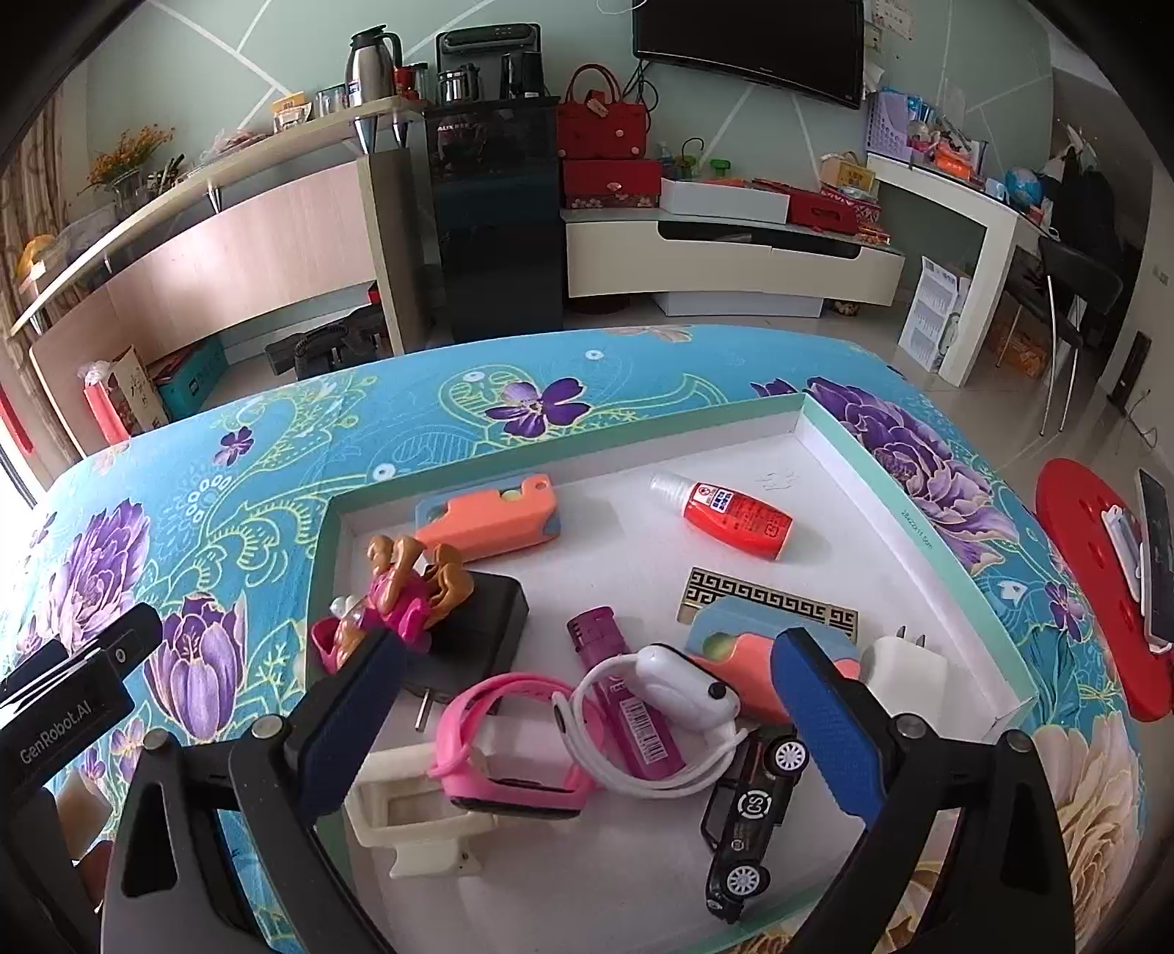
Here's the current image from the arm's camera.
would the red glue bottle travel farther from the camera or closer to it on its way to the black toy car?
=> Closer.
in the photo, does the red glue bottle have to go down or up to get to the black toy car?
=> Down.
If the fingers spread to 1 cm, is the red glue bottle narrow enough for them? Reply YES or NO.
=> NO.
